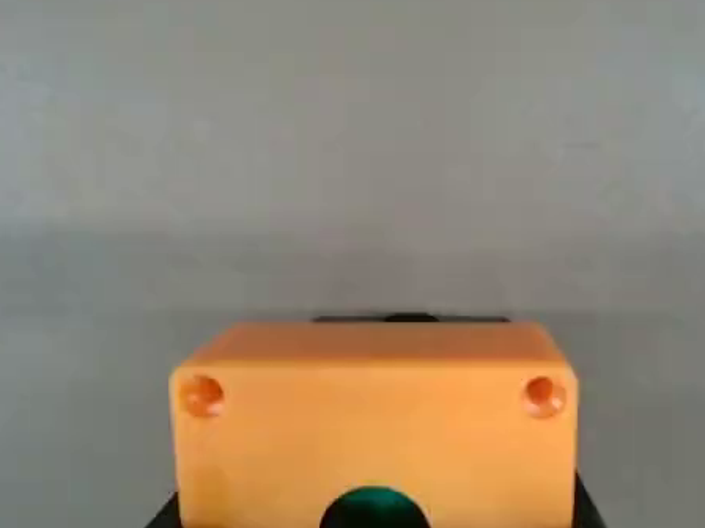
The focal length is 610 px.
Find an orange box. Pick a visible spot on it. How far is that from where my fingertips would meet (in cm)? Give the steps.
Where the fingertips would meet: at (390, 484), depth ≈ 15.6 cm
Orange box: at (454, 415), depth ≈ 11.4 cm
Forward = object depth - fingertip depth = 11.4 - 15.6 = -4.2 cm
Right of the fingertips ≈ 1.4 cm
Down from the fingertips ≈ -2.7 cm
Distance = √(forward² + right² + down²) = √((-4.2)² + 1.4² + (-2.7)²) = 5.2 cm
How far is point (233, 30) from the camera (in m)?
0.191
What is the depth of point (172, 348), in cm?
20.6
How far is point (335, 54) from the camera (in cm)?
19.2
